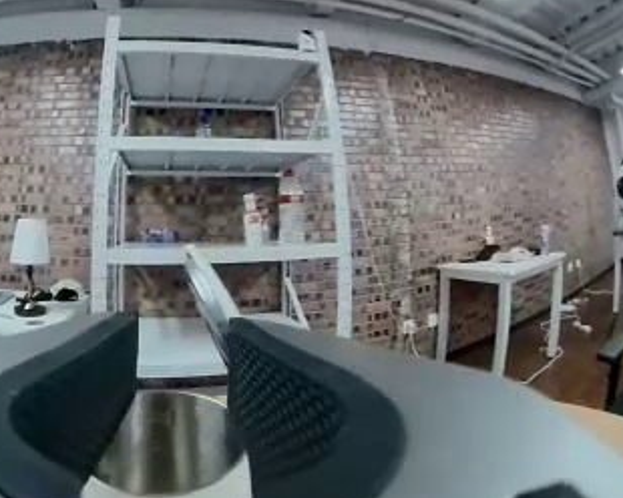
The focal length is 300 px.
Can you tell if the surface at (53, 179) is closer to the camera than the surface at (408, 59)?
yes
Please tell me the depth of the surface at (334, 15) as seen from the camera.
1.94 m
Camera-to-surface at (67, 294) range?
1.11 m
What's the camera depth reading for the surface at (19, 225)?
0.77 m
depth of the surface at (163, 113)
1.46 m
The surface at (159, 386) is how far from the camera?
1.58 m
